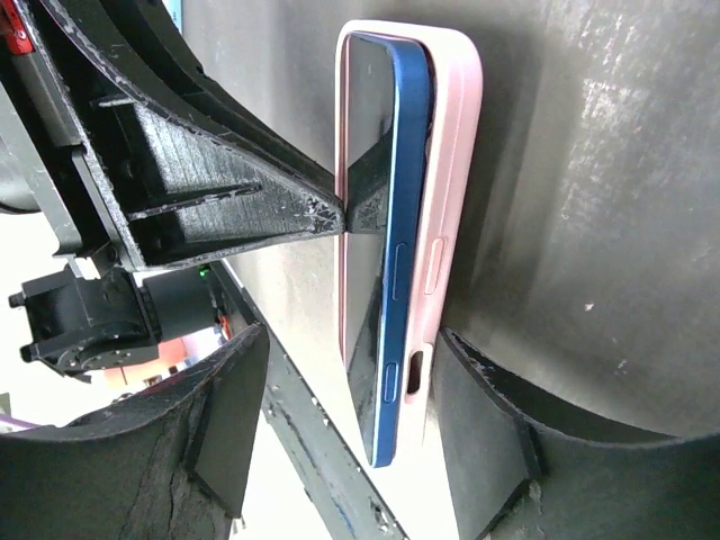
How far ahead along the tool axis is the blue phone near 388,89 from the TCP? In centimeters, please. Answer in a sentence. Along where the gripper points, the separation between its tips and the blue phone near 388,89 is 1.8 cm.
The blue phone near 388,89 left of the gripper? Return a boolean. false
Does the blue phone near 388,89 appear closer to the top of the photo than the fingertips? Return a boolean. True.
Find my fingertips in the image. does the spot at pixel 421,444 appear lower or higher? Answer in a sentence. The spot at pixel 421,444 is lower in the image.
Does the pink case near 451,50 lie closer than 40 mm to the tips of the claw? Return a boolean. false
